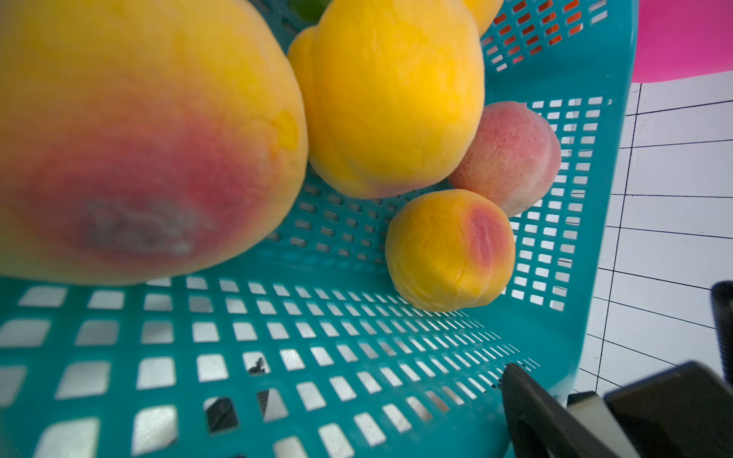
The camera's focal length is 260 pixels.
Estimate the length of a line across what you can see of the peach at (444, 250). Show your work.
Physical span ≈ 6.2 cm
Endpoints: (386, 260), (513, 240)
Apparent span = sqrt((513 - 386)^2 + (260 - 240)^2) = 129 px
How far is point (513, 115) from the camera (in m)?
0.14
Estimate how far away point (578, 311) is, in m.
0.17
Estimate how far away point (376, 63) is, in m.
0.07
